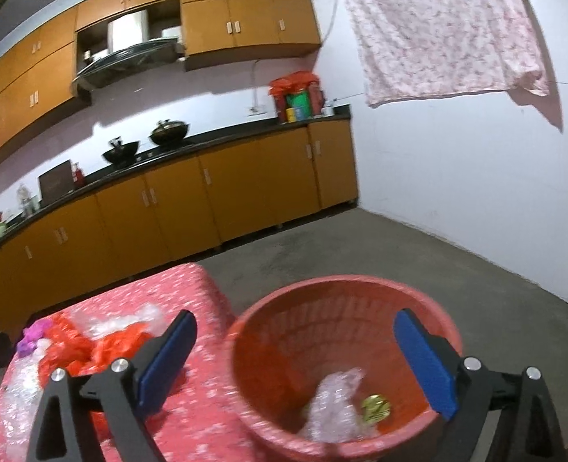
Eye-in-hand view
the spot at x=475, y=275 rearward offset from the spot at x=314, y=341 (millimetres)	557
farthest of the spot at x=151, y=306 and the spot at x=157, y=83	spot at x=157, y=83
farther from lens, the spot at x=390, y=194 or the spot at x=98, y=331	spot at x=390, y=194
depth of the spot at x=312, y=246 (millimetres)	1598
